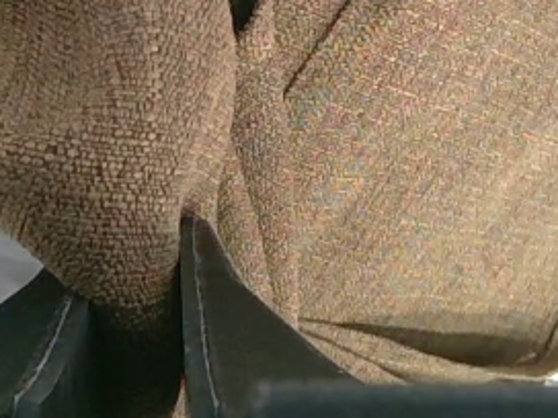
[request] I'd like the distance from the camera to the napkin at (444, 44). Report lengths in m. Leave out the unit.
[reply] 0.179
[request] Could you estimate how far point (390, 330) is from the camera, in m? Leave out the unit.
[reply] 0.246
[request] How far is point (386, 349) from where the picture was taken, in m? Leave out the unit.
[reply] 0.244
